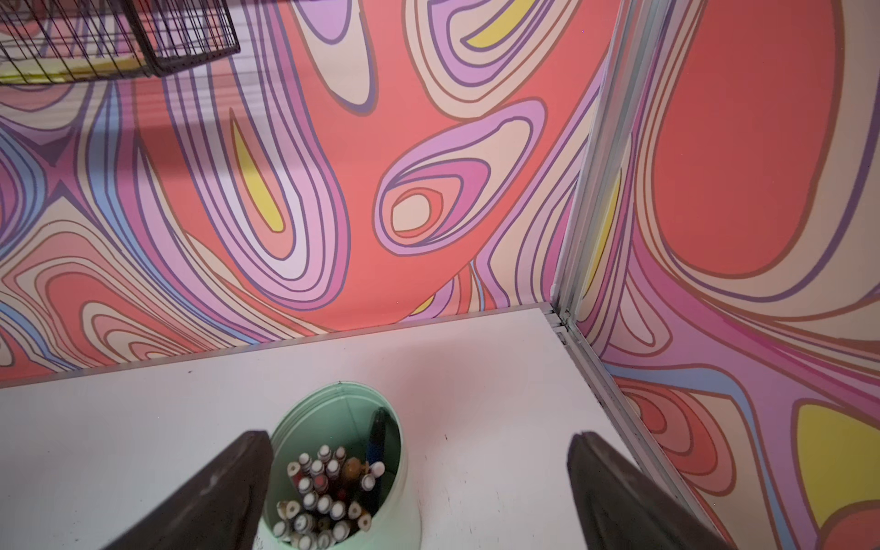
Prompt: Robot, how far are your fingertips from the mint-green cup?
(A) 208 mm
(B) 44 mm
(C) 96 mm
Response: (A)

